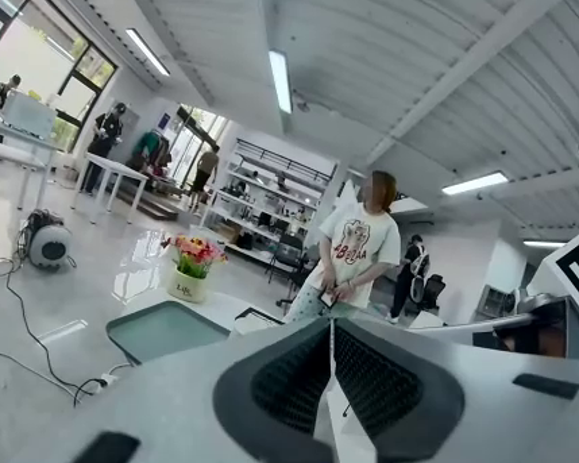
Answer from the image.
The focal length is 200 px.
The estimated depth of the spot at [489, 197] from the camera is 237 cm.
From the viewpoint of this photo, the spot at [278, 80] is 214 cm away.
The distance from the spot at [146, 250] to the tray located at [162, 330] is 247 cm.
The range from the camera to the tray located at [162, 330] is 42 cm.
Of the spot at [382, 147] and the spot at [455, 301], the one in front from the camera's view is the spot at [382, 147].
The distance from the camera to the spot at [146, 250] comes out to 238 cm.
